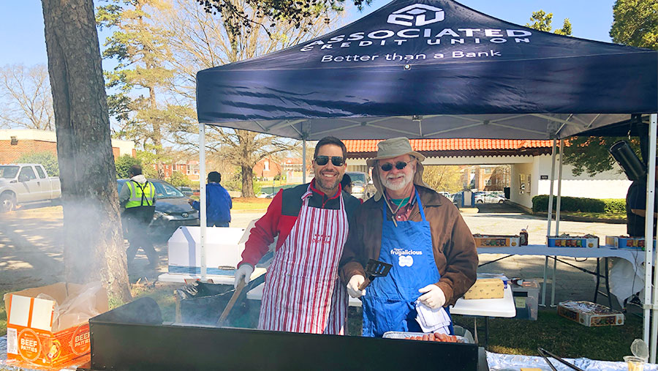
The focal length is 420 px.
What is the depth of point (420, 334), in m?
1.580
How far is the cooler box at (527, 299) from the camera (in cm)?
412.5
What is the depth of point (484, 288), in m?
2.689
